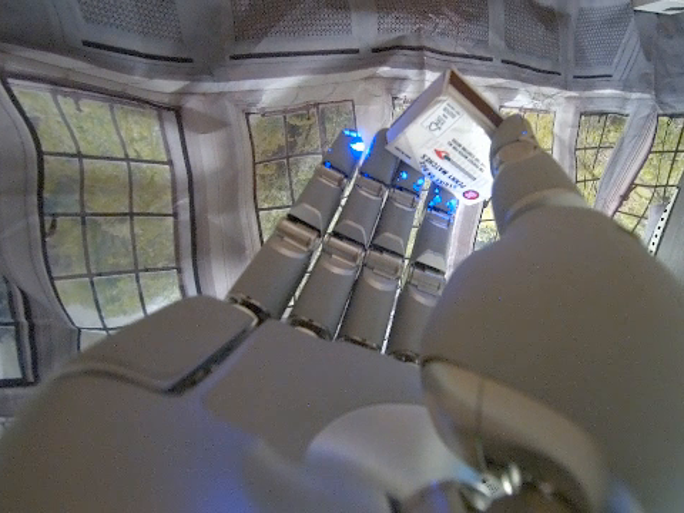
The range from the camera to the spot at pixel (x=309, y=111) is 0.510 metres.
The spot at pixel (x=203, y=234) has a depth from the camera of 0.512 metres.
Of the spot at pixel (x=480, y=241) and the spot at pixel (x=57, y=61), the one sitting further away is the spot at pixel (x=480, y=241).
The spot at pixel (x=100, y=26) lies at roughly 0.469 metres from the camera.
